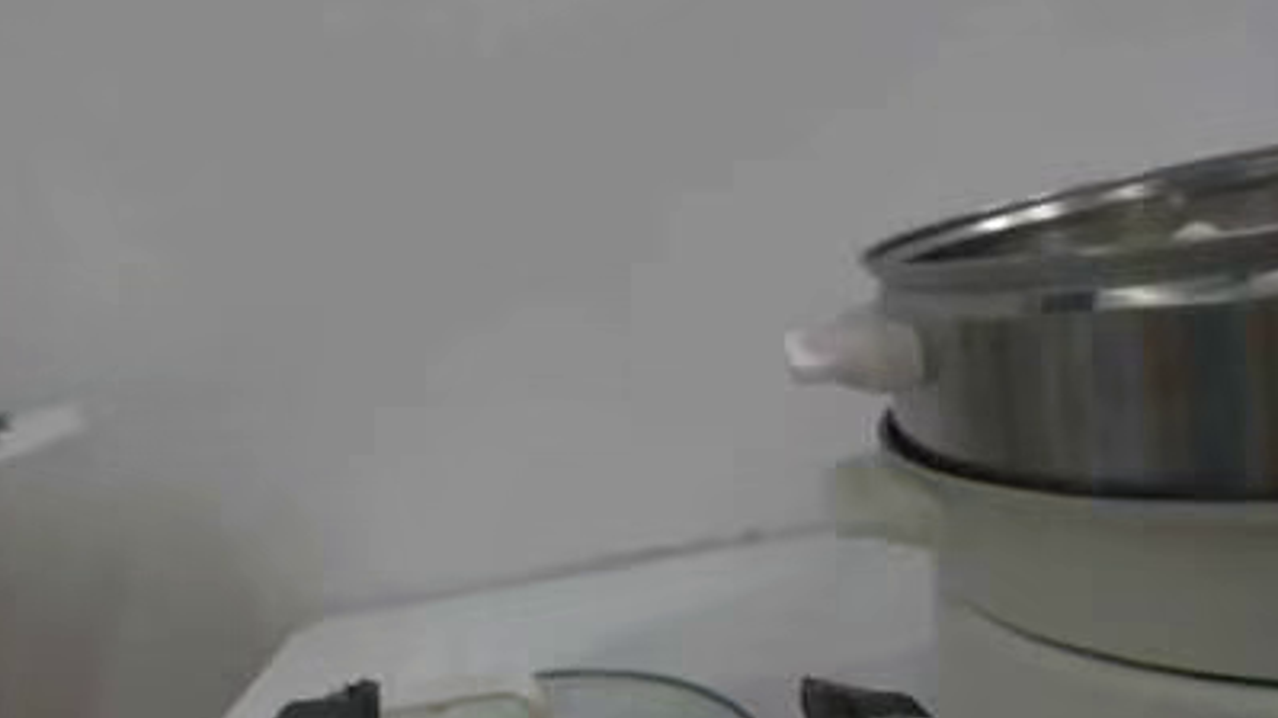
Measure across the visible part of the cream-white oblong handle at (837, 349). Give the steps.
Physical size ~ 5.0 cm
Endpoints: (786, 349), (920, 349)
Apparent size = 920 - 786 = 134 px
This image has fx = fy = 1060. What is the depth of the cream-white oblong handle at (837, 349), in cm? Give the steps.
Distance = focal length * physical size / apparent size = 1060 * 5.0 / 134 = 39.6 cm
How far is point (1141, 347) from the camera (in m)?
0.29
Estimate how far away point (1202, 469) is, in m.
0.29
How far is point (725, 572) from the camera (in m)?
0.74
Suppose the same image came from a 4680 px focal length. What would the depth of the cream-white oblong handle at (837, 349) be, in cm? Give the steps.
Distance = focal length * physical size / apparent size = 4680 * 5.0 / 134 = 174.6 cm
